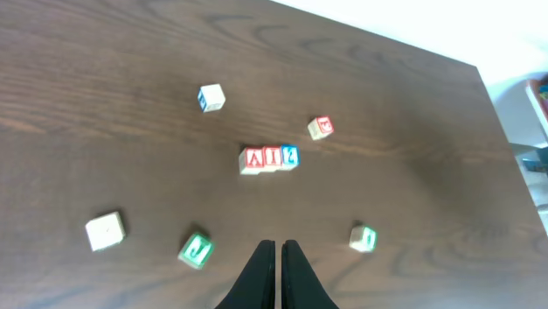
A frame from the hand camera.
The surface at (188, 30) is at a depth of 48.6cm.
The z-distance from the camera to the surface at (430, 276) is 52.2cm.
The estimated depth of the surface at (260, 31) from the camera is 55.6cm.
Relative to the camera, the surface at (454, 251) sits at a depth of 57.0cm.
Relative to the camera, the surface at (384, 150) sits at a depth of 58.8cm.
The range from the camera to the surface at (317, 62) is 59.5cm.
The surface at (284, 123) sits 50.2cm from the camera.
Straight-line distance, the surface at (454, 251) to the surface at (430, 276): 9.5cm.
